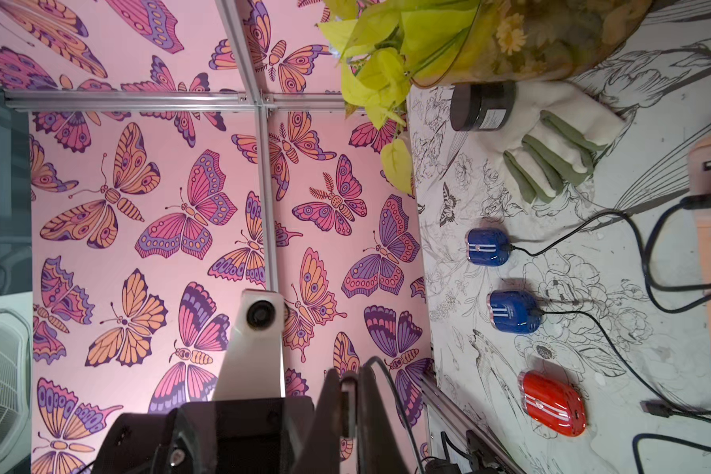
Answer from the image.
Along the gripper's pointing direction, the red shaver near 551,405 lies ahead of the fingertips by 0.133 meters.
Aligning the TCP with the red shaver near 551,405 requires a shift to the right.
